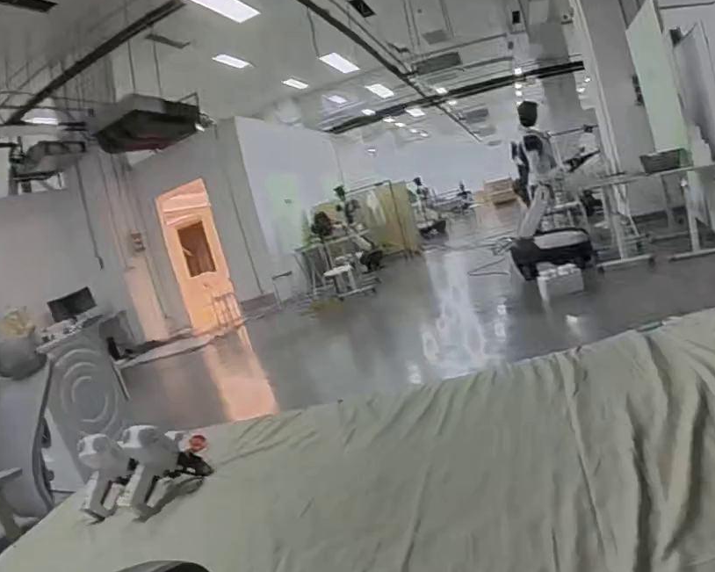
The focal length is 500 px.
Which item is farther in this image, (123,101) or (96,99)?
(96,99)

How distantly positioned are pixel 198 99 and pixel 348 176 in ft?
8.819

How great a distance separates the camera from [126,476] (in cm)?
118.2

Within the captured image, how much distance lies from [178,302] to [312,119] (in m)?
3.478

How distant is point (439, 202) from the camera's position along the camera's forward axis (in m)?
7.107

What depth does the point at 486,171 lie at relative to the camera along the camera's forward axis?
23.500 feet

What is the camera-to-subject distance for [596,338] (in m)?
2.437

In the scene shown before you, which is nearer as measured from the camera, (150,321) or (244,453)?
(244,453)

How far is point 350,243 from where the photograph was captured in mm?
7004

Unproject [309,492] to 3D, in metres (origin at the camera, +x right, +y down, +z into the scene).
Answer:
(-0.104, 0.373, 0.881)

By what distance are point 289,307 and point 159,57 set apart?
14.447ft

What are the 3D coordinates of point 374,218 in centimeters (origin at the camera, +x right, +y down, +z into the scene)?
(23.0, -97.6, 727.1)

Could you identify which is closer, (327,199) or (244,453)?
(244,453)

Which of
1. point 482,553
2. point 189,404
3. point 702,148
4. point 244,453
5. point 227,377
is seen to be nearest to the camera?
point 482,553

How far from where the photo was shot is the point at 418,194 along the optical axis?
715.7cm

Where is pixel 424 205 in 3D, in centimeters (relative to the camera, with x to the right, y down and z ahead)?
(93.9, -116.5, 712.4)

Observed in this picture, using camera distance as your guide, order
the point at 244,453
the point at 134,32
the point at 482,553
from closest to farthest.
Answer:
1. the point at 482,553
2. the point at 244,453
3. the point at 134,32

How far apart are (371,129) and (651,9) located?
4867 millimetres

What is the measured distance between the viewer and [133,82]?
6913mm

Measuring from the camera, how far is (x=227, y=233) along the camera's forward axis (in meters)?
7.467

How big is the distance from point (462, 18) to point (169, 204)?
532.8 cm

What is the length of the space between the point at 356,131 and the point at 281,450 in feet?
22.998

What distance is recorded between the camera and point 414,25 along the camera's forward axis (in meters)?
7.255
